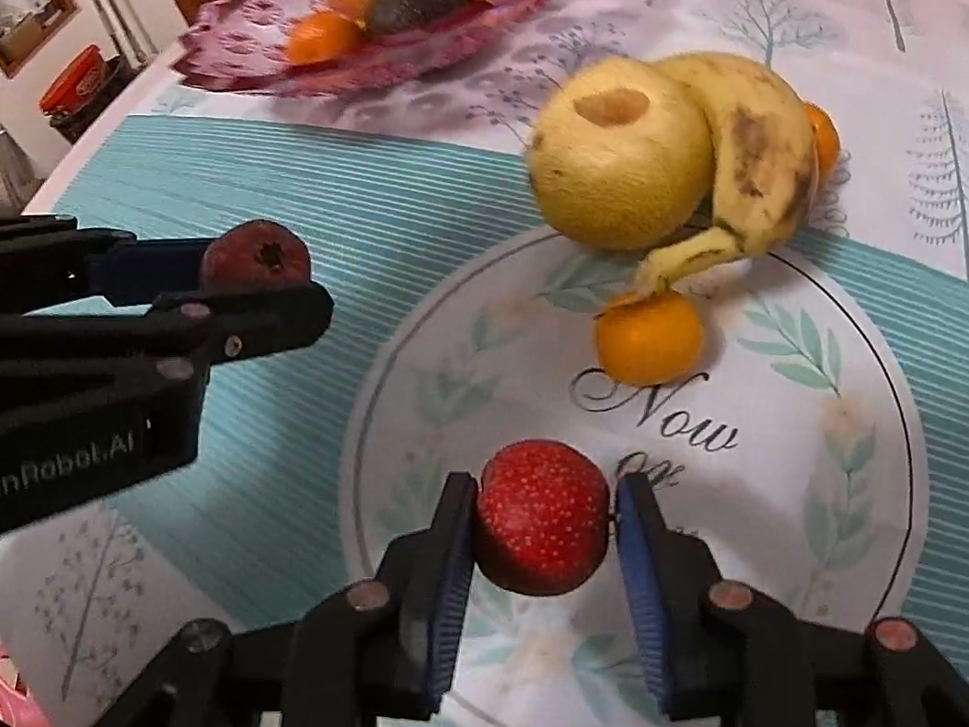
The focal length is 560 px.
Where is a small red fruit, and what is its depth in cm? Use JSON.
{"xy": [541, 533], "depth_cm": 10.3}
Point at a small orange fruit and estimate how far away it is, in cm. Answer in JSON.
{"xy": [648, 341], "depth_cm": 16.7}
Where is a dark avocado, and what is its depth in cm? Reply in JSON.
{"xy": [413, 1], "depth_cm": 25.1}
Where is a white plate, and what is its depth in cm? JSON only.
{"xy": [786, 454], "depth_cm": 17.0}
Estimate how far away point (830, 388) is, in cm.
17.8
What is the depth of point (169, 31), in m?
1.050
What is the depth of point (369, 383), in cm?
20.4
